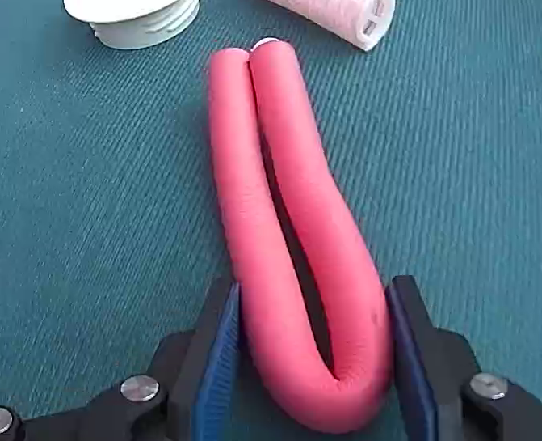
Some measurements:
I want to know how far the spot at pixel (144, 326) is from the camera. Estimated at 13.2 cm.
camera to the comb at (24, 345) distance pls I can't see the comb here.
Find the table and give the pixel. (523, 117)
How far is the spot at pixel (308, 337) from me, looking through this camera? The depth is 10.9 cm.
